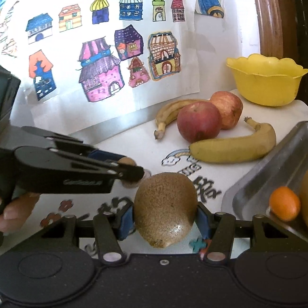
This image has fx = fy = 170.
The z-distance from the camera to the steel tray at pixel (304, 147) is 8.2 inches.
The additional distance from the camera to the spot at (91, 59), beyond the large kiwi at pixel (165, 208), is 5.8 inches.
Of the spot at (265, 126) and the spot at (95, 120), the more remote from the camera is the spot at (95, 120).
From the lens, the spot at (23, 139) is about 5.4 inches away.
From the lens, the spot at (50, 125) is about 10.1 inches away.
